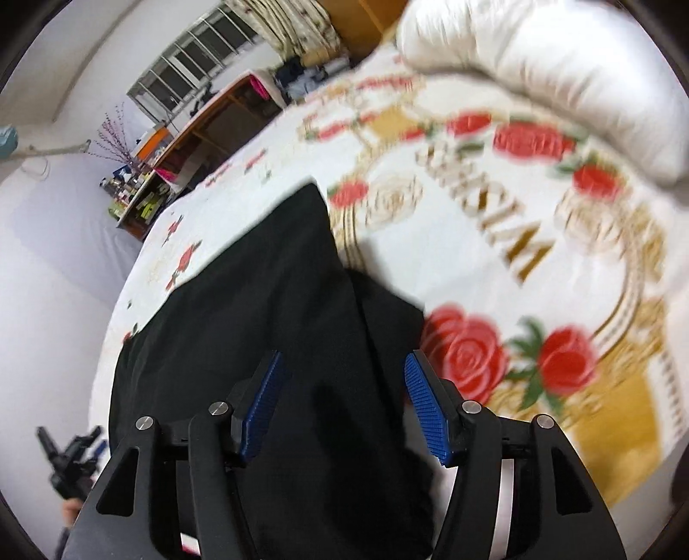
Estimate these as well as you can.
Is it the spot at pixel [196, 117] or the spot at pixel [355, 212] that's closer to the camera?
1: the spot at pixel [196, 117]
2: the spot at pixel [355, 212]
2: the spot at pixel [355, 212]
I need the actual distance from the spot at pixel [551, 278] to the spot at pixel [196, 117], not the on-screen one.
1: 113.4 in
2: 58.7 in
2: 58.7 in
How far back from the lens is the spot at pixel [368, 187]?
1: 7.8 in
2: 26.3 in
3: 14.3 in
3: 14.3 in
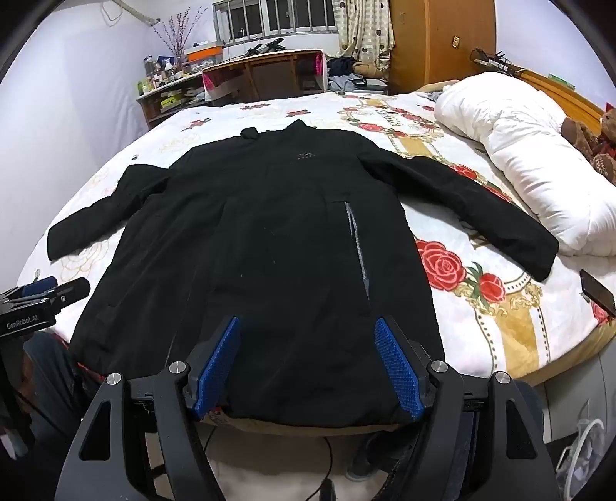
Is it the spot at pixel [230, 448] or the spot at pixel [355, 216] that's closer to the camera?
1: the spot at pixel [355, 216]
2: the spot at pixel [230, 448]
1: the spot at pixel [355, 216]
I need the actual distance from the spot at pixel [355, 216] to the spot at pixel [310, 400], not the on-screen one.
1: 9.1 in
2: 5.2 in
3: 3.0 in
1: 9.1 in
How far back from the lens is the spot at pixel [391, 83]?
1: 57.5 in
2: 119.8 in
3: 83.0 in
1: 57.5 in
